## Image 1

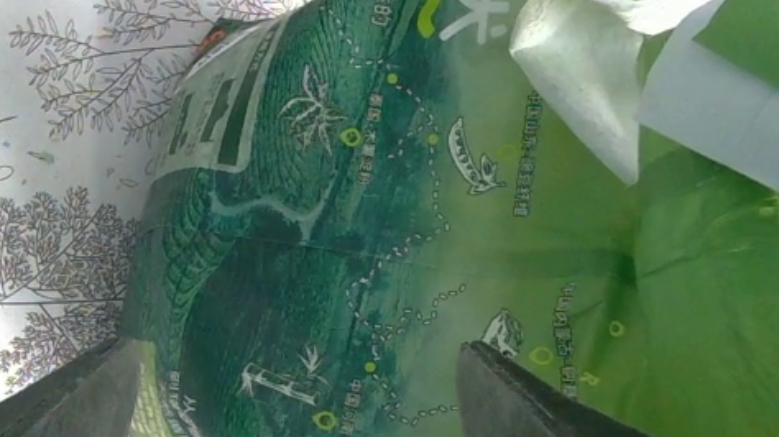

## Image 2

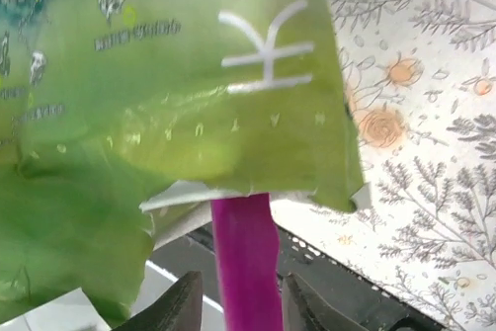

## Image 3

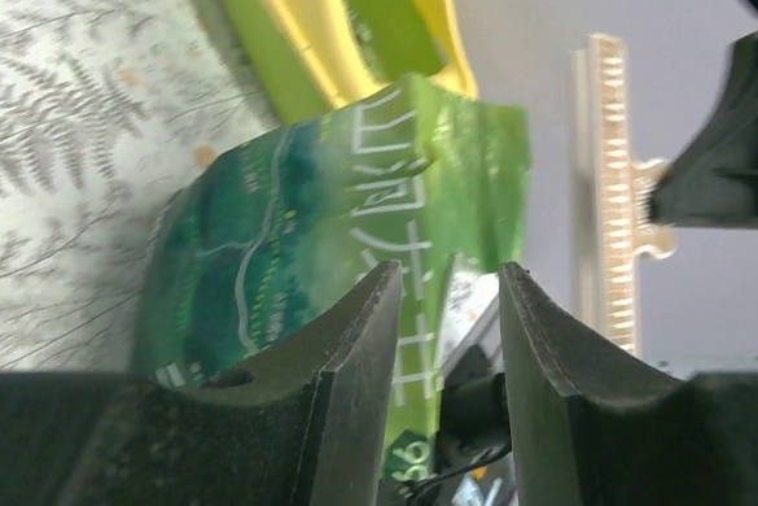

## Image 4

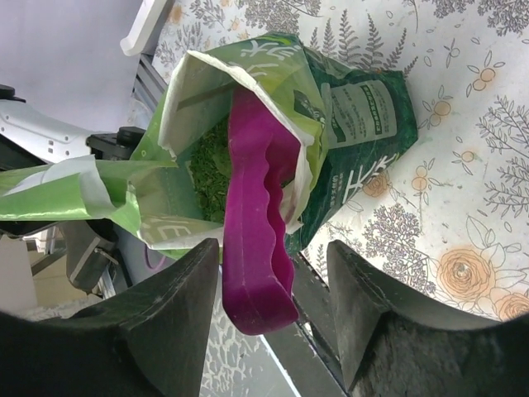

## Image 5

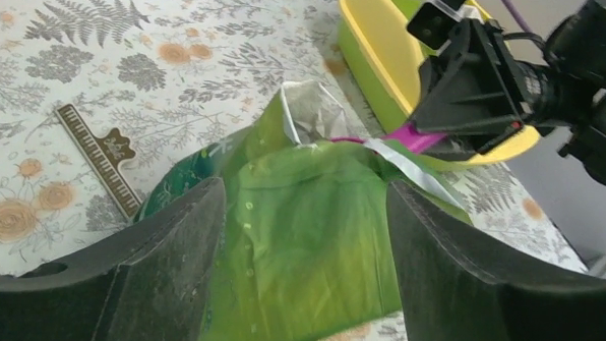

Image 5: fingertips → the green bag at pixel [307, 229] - 3.4 in
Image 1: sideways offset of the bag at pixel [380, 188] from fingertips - Right: 0.9 in
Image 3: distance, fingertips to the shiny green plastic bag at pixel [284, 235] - 7.0 in
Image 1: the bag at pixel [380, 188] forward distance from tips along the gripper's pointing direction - 2.6 in
